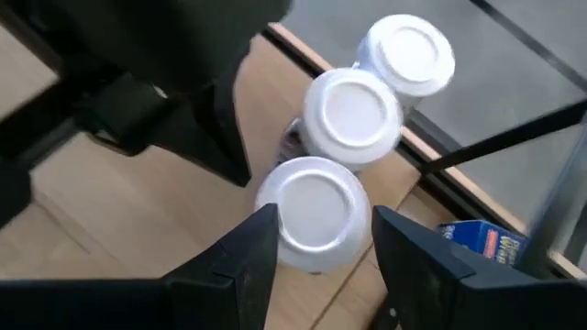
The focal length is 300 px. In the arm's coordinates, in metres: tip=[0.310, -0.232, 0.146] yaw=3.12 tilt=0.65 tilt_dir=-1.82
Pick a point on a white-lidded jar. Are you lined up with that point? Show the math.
White-lidded jar: pixel (316, 192)
Going straight down, the gripper lands at: (322, 218)
Error right in the image ≈ -0.002 m
Error up in the image ≈ 0.011 m
Image right, in the arm's axes = (cos(yaw), sin(yaw)) = (cos(3.12), sin(3.12)) = (-1.000, 0.022)
Image up, in the arm's axes = (-sin(yaw), cos(yaw)) = (-0.022, -1.000)
Move = error right × image right + error up × image up = -0.002 × (-1.000, 0.022) + 0.011 × (-0.022, -1.000) = (0.002, -0.011) m
Target = tip + move = (0.310, -0.232) + (0.002, -0.011) = (0.312, -0.243) m
Length of the move = √(0.002² + (-0.011)²) = 0.011 m
Lined up (within 0.02 m)? 0.011 < 0.02, so yes
